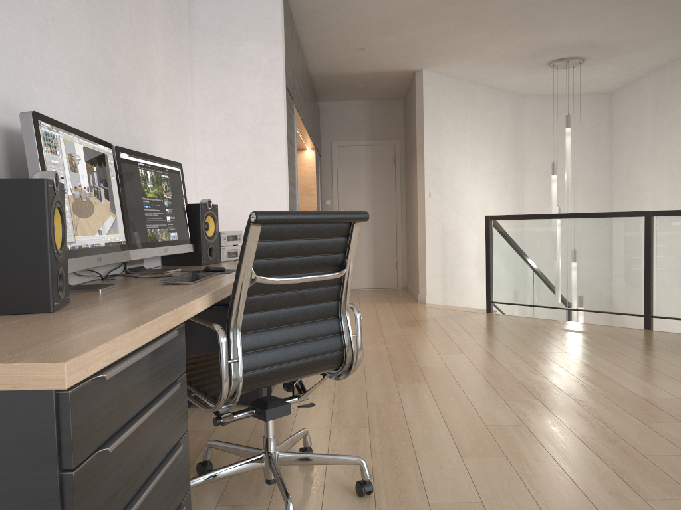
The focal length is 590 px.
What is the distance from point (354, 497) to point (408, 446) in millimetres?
510

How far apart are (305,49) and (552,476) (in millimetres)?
4814

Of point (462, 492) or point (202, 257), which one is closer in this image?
point (462, 492)

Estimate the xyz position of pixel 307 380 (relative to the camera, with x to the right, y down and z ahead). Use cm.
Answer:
(-20, 77, 359)

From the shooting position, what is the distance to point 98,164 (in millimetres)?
2117

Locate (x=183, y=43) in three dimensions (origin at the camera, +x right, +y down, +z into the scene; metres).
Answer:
(-0.98, -1.32, 3.68)

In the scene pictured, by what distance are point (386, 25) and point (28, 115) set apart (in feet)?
13.7

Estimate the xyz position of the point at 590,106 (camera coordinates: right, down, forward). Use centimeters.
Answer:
(351, -209, 829)

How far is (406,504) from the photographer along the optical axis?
6.52ft

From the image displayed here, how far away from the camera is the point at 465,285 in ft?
24.4

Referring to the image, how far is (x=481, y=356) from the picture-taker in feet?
13.5

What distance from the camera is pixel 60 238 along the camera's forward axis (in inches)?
61.5

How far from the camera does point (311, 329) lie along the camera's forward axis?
197 centimetres

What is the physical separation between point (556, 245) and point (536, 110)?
11.4ft

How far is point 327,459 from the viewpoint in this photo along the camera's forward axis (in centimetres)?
203

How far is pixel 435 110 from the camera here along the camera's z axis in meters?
6.92

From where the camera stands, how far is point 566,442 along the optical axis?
8.21 ft

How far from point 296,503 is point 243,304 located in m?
0.76

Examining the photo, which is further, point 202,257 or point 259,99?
point 259,99

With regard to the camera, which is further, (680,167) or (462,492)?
(680,167)

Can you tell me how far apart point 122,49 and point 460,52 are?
424cm

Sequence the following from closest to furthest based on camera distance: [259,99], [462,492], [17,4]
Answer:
[17,4] → [462,492] → [259,99]

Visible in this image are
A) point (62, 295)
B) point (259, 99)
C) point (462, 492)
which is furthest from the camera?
point (259, 99)
